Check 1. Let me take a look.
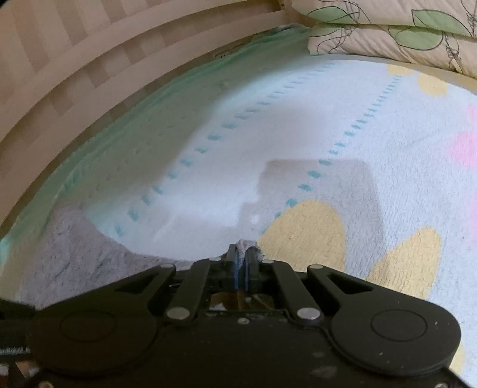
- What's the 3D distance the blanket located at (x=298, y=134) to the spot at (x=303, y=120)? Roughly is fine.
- about 30mm
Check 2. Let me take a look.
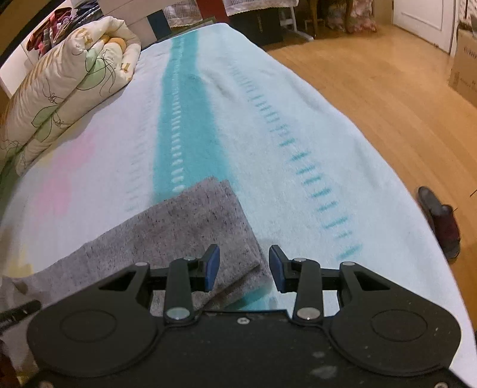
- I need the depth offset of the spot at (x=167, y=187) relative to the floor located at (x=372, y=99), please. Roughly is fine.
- about -502mm
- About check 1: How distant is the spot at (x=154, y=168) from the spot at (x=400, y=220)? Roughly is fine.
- about 310mm
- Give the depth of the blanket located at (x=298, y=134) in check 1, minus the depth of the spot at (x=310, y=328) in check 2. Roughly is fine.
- 198mm
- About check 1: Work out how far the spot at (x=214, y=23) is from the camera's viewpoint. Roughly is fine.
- about 565mm
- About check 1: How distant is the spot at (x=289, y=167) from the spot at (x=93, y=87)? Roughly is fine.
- about 560mm
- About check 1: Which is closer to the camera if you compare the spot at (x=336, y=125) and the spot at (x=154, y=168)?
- the spot at (x=336, y=125)
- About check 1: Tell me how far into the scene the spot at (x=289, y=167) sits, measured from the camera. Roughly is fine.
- about 216mm
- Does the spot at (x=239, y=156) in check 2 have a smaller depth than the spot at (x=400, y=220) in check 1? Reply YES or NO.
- NO
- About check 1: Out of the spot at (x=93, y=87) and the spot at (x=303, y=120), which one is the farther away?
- the spot at (x=93, y=87)
